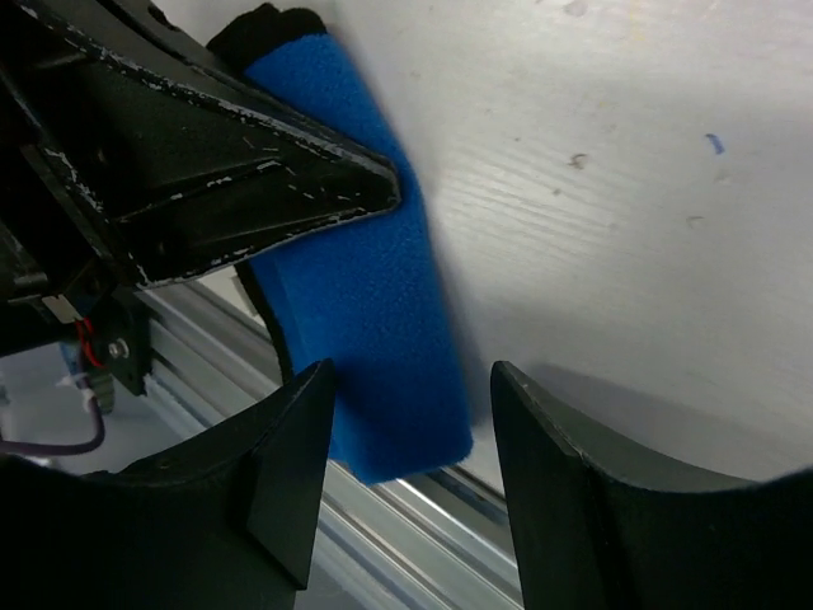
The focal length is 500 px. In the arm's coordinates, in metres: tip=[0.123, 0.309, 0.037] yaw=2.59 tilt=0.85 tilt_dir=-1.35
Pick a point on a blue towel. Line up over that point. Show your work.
Blue towel: at (351, 291)
Spot straight below the gripper: (445, 355)
Offset right in the image ≈ -0.026 m
Offset up in the image ≈ 0.020 m
Image right, in the arm's axes = (cos(yaw), sin(yaw)) = (cos(2.59), sin(2.59)) = (-0.852, 0.524)
Image up, in the arm's axes = (-sin(yaw), cos(yaw)) = (-0.524, -0.852)
Move = offset right · image right + offset up · image up = -0.026 · (-0.852, 0.524) + 0.020 · (-0.524, -0.852) = (0.012, -0.031) m
Goal = tip + move = (0.123, 0.309) + (0.012, -0.031) = (0.135, 0.278) m
Distance to move = √(0.012² + (-0.031)²) = 0.033 m
Lined up before the move (within 0.02 m)? 0.033 ≥ 0.02, so no
